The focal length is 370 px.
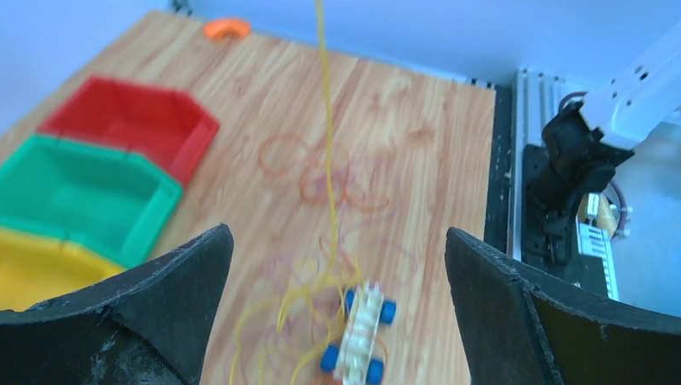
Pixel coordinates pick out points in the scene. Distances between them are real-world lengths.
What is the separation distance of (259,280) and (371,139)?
0.279m

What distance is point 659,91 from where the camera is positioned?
351 millimetres

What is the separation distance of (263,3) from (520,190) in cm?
62.1

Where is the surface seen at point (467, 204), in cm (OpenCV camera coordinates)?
(17.9, 1.6, 52.8)

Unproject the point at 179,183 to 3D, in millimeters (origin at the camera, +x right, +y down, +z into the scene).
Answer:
(-205, -12, 472)

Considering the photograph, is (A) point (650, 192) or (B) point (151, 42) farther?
(B) point (151, 42)

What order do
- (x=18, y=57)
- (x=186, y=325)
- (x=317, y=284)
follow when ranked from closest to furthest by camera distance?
(x=186, y=325) → (x=317, y=284) → (x=18, y=57)

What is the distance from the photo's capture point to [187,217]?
1.591 ft

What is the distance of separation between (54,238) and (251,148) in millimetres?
268

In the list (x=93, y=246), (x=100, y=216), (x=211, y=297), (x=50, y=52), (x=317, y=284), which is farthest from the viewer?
(x=50, y=52)

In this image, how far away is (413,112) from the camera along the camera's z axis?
2.072 feet

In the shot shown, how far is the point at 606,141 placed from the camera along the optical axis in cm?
39.9

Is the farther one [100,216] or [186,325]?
[100,216]

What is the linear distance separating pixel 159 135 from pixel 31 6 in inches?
10.10

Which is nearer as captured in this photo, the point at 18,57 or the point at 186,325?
the point at 186,325

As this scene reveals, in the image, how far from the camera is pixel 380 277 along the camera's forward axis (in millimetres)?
455

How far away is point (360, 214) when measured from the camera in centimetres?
50.6

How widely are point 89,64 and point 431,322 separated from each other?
27.47 inches

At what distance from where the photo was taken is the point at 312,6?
74.6 centimetres

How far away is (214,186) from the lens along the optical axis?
20.28 inches

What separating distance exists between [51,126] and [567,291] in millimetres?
567

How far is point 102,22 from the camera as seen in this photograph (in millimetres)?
658

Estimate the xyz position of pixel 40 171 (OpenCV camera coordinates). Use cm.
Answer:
(-36.8, -2.6, 45.4)
